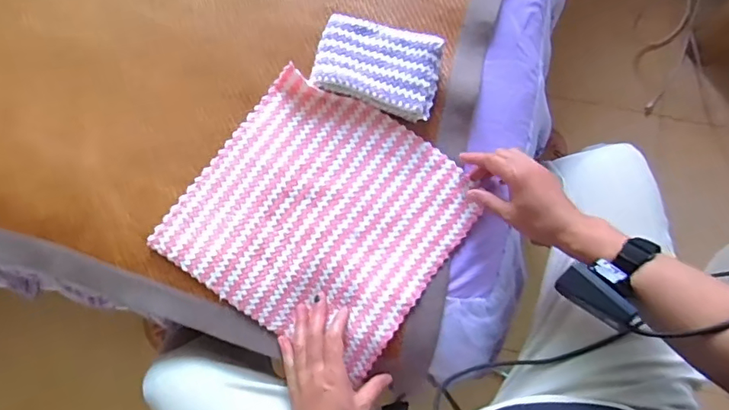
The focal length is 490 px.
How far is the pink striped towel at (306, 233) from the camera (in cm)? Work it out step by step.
Edge pixels: (214, 156), (426, 307)
True size: about 31.0 cm
Size in the image = sqrt((426 - 214)^2 + (307 - 156)^2) = 260 px
Depth = focal length * true size / size in the image = 490 * 31.0 / 260 = 58.4 cm
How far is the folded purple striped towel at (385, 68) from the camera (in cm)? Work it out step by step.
Edge pixels: (315, 52), (438, 84)
True size: about 15.4 cm
Size in the image = sqrt((438 - 315)^2 + (84 - 52)^2) = 127 px
Depth = focal length * true size / size in the image = 490 * 15.4 / 127 = 59.4 cm
